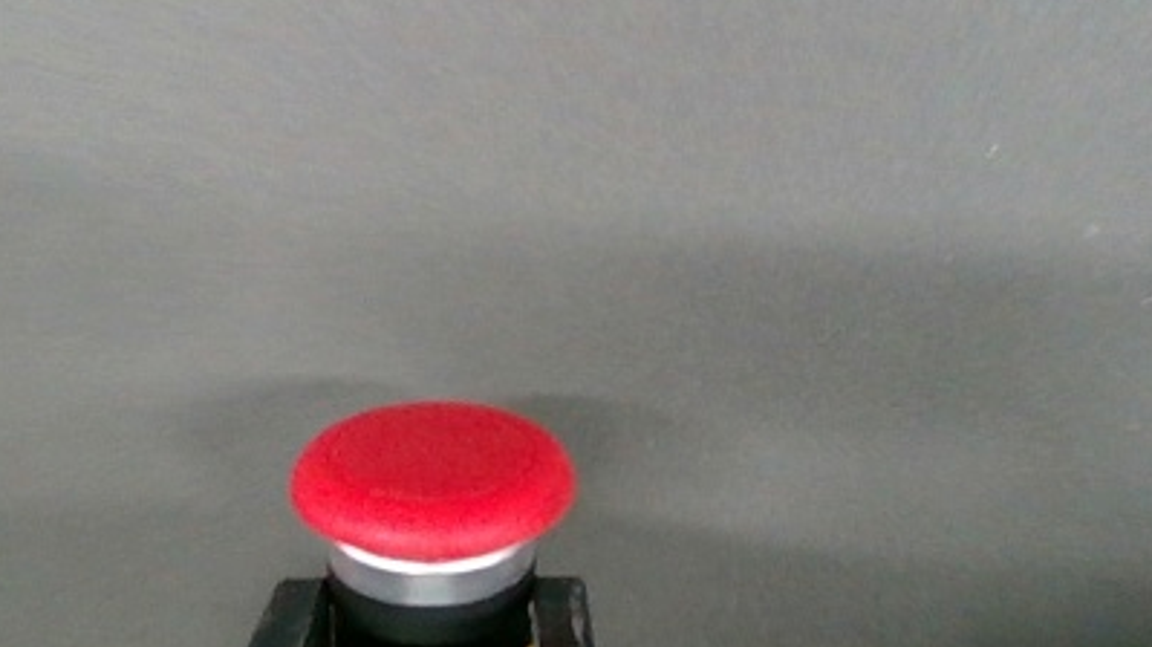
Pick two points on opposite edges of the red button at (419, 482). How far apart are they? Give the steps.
Real size: about 3.7 cm
Edge pixels: (293, 482), (573, 482)
Size in pixels = 573 - 293 = 280 px
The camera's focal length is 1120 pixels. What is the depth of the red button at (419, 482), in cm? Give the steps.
Depth = focal length * real size / size in pixels = 1120 * 3.7 / 280 = 14.8 cm
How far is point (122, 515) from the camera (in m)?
0.207
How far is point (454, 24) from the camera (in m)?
0.189
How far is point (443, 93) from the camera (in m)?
0.191
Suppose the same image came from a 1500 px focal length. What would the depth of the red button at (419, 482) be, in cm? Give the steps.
Depth = focal length * real size / size in pixels = 1500 * 3.7 / 280 = 19.8 cm
